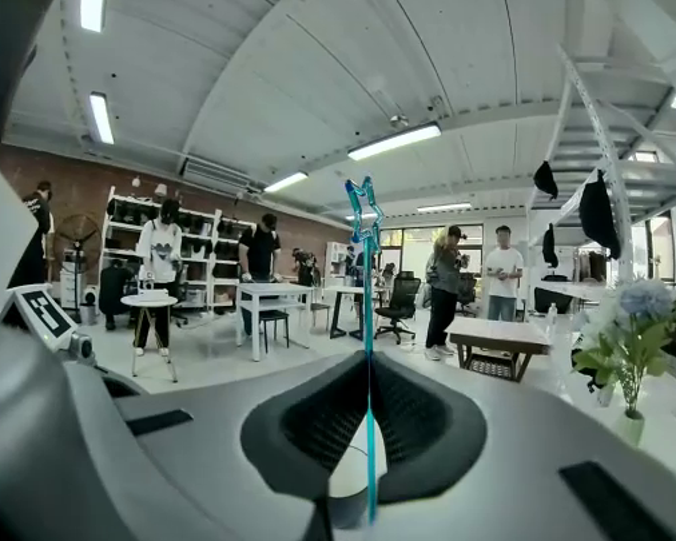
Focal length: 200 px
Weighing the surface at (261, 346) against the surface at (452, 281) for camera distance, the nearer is the surface at (452, 281).
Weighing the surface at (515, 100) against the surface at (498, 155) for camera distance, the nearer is the surface at (515, 100).
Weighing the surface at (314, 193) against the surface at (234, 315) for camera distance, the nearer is the surface at (234, 315).
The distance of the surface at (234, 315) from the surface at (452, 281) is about 14 ft.
